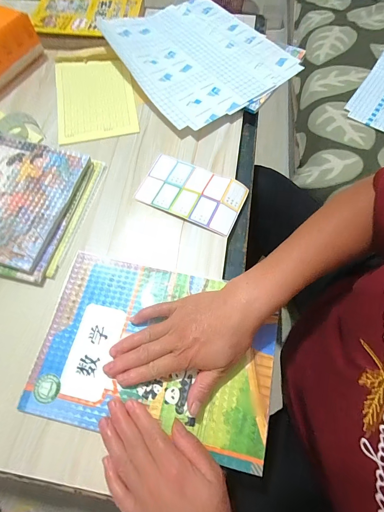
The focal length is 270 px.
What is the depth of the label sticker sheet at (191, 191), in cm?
38.4
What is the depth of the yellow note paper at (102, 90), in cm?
45.9
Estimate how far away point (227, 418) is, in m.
0.298
